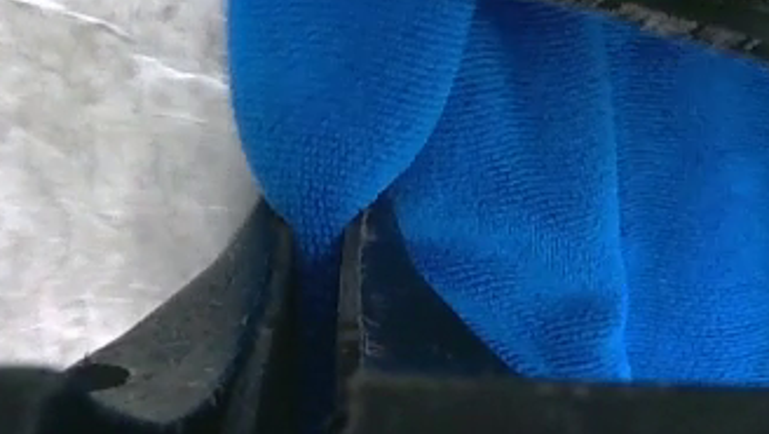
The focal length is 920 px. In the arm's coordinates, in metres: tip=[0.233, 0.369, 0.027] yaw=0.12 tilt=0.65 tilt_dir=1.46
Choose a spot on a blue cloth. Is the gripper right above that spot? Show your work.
Blue cloth: pixel (629, 202)
Spot straight below the gripper: (314, 174)
Offset right in the image ≈ 0.059 m
Offset up in the image ≈ -0.009 m
Image right, in the arm's axes = (cos(yaw), sin(yaw)) = (cos(0.12), sin(0.12)) = (0.993, 0.120)
Image up, in the arm's axes = (-sin(yaw), cos(yaw)) = (-0.120, 0.993)
Move = offset right · image right + offset up · image up = 0.059 · (0.993, 0.120) + (-0.009) · (-0.120, 0.993) = (0.060, -0.002) m
Goal = tip + move = (0.233, 0.369) + (0.060, -0.002) = (0.293, 0.367) m
Distance to move = √(0.060² + (-0.002)²) = 0.060 m
Lined up (within 0.02 m)? 0.060 ≥ 0.02, so no
